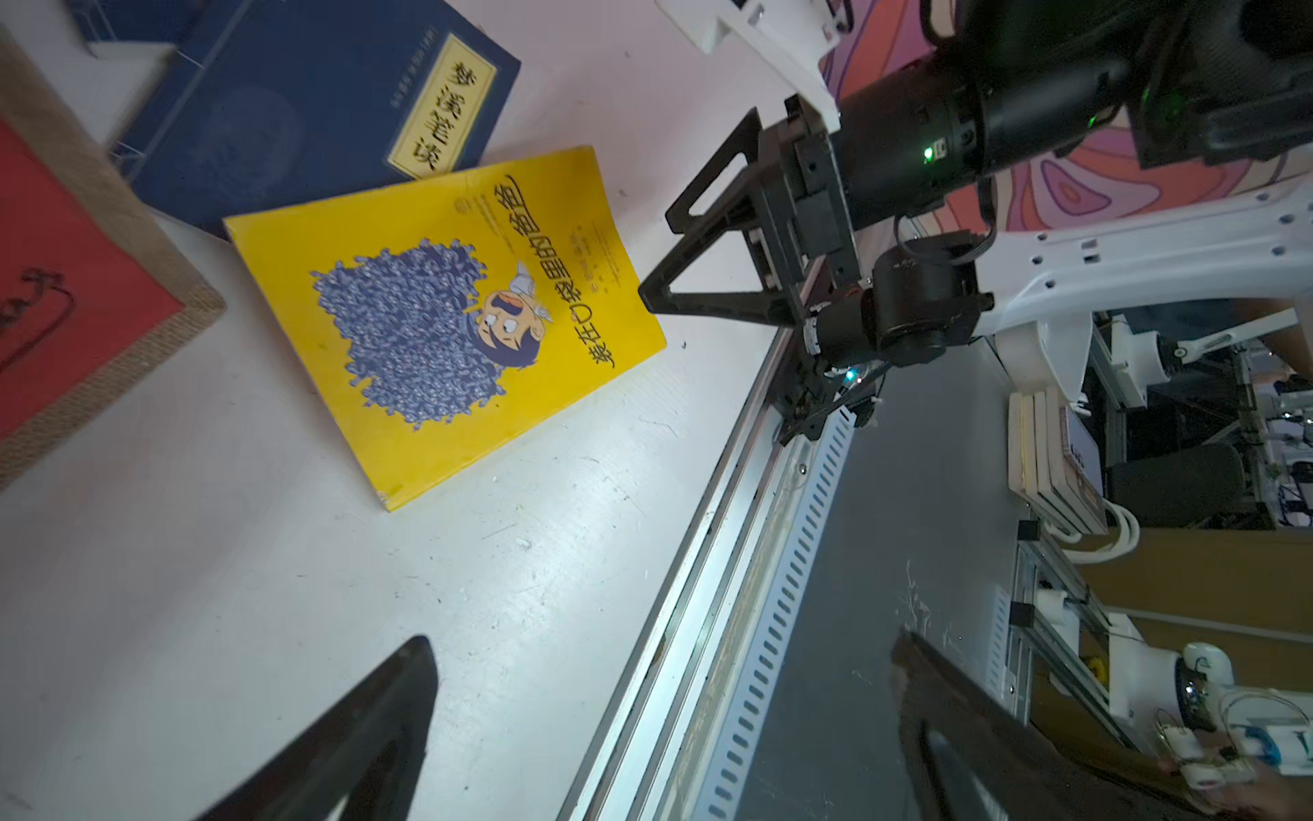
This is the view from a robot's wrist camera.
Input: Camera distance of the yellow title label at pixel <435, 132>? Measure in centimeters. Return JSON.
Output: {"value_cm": 27.7}
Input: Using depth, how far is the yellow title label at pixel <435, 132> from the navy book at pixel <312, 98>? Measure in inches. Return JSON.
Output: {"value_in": 2.4}
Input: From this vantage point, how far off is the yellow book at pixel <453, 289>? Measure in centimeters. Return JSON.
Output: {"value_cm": 25.9}
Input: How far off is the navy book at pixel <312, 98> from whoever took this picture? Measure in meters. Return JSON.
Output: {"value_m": 0.245}
